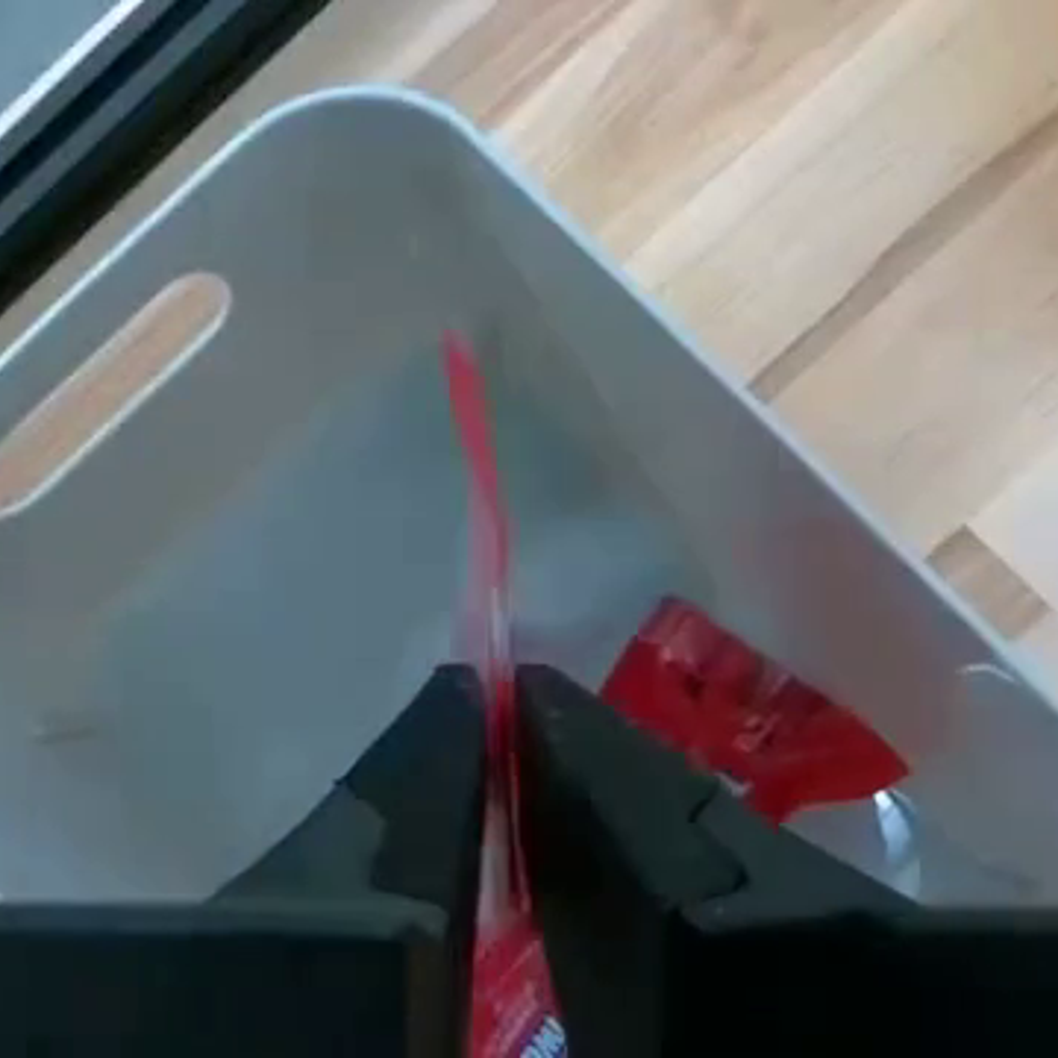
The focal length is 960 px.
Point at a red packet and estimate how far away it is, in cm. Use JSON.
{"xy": [692, 686], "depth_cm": 18.7}
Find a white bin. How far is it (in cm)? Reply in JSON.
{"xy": [80, 680], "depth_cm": 20.8}
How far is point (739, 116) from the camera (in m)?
0.207
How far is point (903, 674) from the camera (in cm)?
14.5
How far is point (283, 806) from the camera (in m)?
0.203
